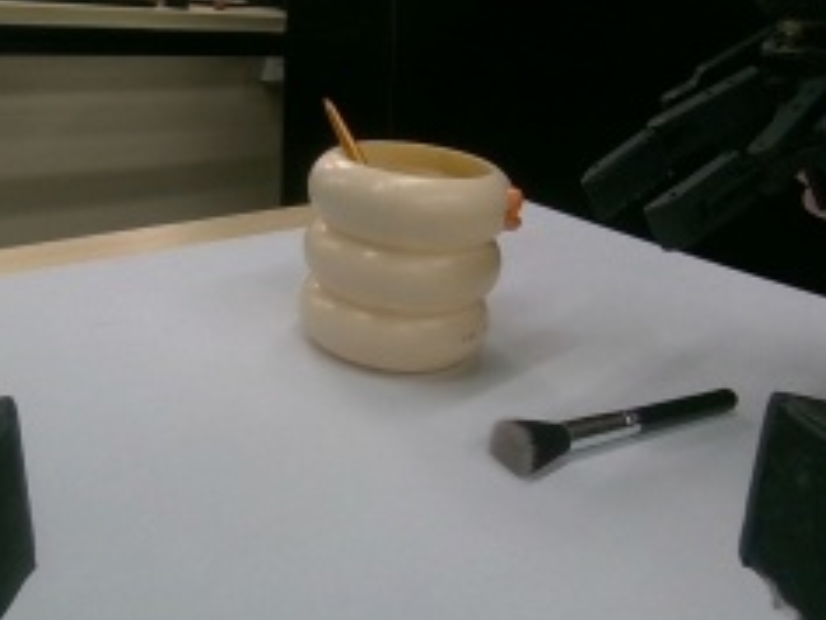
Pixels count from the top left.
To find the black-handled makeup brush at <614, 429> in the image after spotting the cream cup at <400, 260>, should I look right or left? Right
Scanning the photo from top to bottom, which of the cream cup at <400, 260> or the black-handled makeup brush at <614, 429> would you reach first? The cream cup
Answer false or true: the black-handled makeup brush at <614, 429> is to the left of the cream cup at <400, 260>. False
